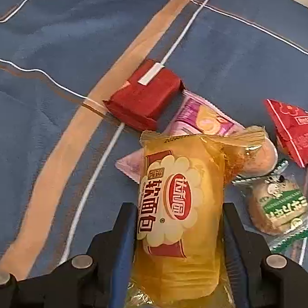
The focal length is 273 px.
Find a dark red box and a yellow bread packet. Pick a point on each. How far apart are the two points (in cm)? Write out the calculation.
Dark red box: at (143, 93), depth ≈ 24.5 cm
Yellow bread packet: at (177, 218), depth ≈ 10.8 cm
Difference across the image ≈ 8.0 cm
Depth difference = 24.5 - 10.8 = 13.7 cm
Straight-line distance = √(difference across the image² + depth difference²) = √(8.0² + 13.7²) = 15.9 cm
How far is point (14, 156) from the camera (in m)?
0.216
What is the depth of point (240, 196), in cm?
23.7
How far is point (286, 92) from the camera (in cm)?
30.9
